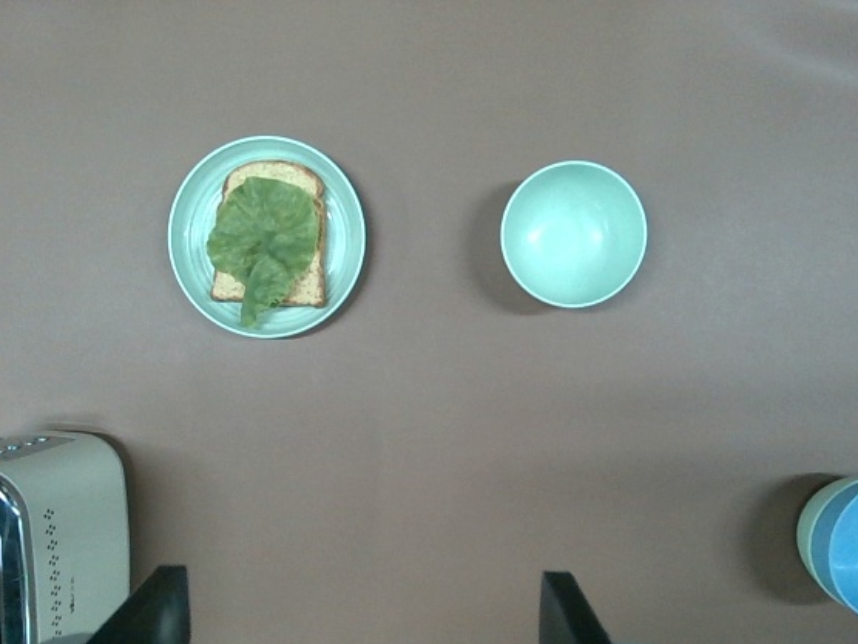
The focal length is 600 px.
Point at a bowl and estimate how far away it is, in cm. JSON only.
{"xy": [574, 230], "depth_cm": 59.6}
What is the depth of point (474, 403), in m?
0.622
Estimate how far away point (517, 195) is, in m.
0.560
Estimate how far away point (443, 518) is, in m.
0.632
